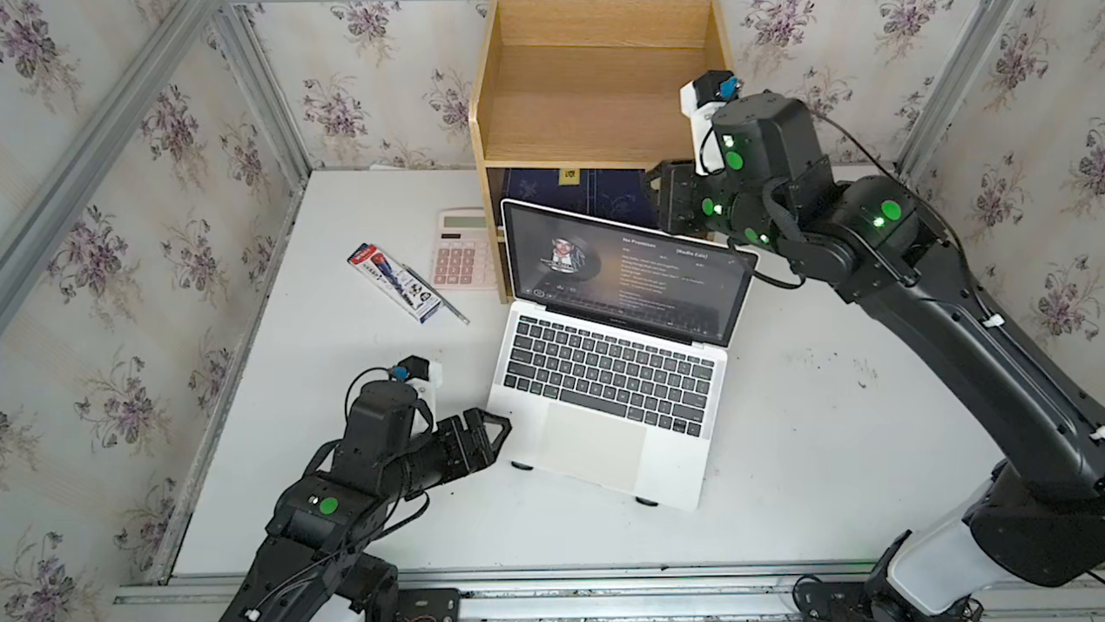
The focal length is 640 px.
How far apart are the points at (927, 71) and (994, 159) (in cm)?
19.8
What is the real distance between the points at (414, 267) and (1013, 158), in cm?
98.8
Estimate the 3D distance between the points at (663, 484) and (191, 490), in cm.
66.0
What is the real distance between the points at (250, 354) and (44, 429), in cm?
31.9
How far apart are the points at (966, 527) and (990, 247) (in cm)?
69.5
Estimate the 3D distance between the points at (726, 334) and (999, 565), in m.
0.381
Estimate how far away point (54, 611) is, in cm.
68.4
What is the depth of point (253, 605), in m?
0.495
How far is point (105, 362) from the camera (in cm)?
77.6
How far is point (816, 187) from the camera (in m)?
0.476
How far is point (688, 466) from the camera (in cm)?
83.2
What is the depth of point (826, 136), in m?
1.232
